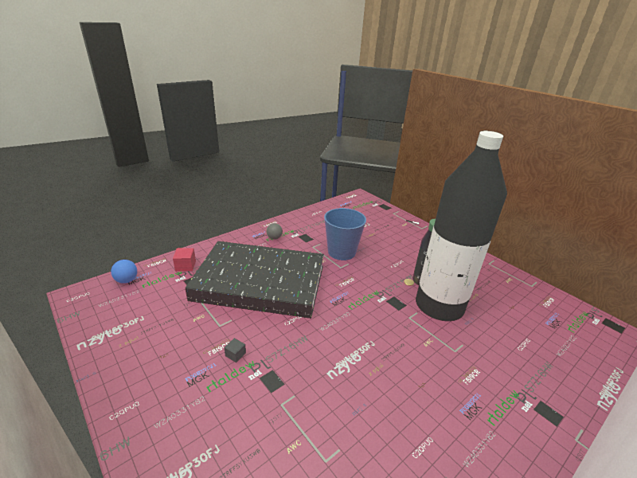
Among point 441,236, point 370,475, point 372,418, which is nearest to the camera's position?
point 370,475

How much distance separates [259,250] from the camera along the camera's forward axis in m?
0.734

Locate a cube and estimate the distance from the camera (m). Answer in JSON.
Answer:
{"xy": [184, 260], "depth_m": 0.700}

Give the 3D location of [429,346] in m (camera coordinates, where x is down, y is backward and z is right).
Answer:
(0.171, -0.587, 0.177)

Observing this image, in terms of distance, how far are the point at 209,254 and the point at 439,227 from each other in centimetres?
42.7

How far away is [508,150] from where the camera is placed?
88.2 cm

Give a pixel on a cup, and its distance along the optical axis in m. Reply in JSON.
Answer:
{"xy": [343, 237], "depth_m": 0.730}

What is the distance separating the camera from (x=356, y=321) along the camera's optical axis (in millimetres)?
625

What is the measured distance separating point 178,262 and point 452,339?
20.07 inches

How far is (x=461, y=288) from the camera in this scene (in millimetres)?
596

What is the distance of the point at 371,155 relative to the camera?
1950 mm

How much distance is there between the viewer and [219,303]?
2.093 feet

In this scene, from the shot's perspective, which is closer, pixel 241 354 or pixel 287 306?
pixel 241 354

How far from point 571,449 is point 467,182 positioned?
361 millimetres

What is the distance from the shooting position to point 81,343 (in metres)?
0.558

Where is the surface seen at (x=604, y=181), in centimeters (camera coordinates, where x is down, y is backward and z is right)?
(-11.8, -75.2, 58.5)

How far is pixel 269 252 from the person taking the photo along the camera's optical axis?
0.728 m

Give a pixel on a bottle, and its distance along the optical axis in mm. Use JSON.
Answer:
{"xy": [463, 231], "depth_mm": 541}

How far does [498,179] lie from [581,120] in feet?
1.329

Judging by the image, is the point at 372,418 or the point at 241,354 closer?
the point at 372,418

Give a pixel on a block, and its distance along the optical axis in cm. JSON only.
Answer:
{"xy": [235, 350], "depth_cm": 53.4}
